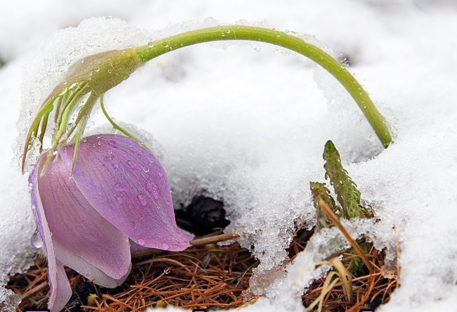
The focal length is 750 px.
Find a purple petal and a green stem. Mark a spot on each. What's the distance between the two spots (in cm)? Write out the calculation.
Purple petal: pixel (127, 189), depth ≈ 18.9 cm
Green stem: pixel (278, 41), depth ≈ 20.7 cm
Difference across the image ≈ 5.6 cm
Depth difference = 20.7 - 18.9 = 1.8 cm
Distance = √(difference across the image² + depth difference²) = √(5.6² + 1.8²) = 5.9 cm
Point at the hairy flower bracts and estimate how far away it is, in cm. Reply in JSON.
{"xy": [79, 97], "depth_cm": 19.1}
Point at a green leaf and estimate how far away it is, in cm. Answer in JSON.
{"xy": [342, 183], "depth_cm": 18.5}
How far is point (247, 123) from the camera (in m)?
0.250
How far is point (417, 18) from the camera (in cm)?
29.4
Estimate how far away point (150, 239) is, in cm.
18.9
